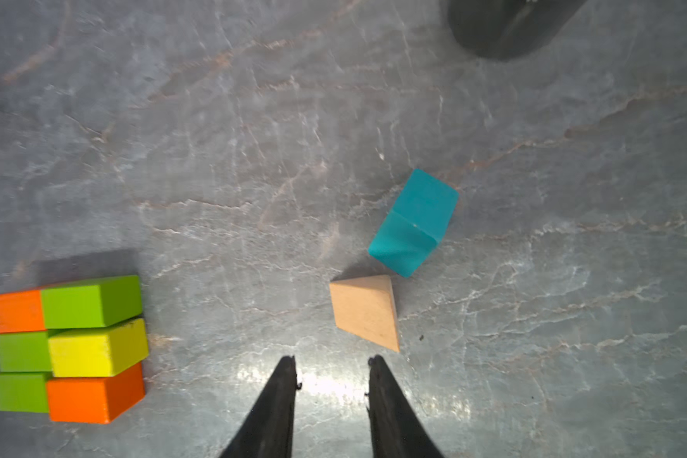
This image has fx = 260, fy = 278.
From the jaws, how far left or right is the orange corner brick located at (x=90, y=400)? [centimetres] Left by 17.5 centimetres.
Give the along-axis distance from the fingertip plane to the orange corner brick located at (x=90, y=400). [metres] Around 0.054 metres.
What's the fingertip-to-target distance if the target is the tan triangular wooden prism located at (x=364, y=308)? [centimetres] Around 6.3 centimetres.
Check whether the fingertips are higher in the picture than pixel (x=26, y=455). Yes.
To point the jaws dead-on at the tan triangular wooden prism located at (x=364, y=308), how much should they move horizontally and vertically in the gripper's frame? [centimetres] Right by 2.1 centimetres / down by 2.2 centimetres.
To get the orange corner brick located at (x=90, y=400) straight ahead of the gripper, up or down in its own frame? Down.
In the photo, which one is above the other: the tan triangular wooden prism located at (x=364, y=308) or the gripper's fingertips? The tan triangular wooden prism located at (x=364, y=308).
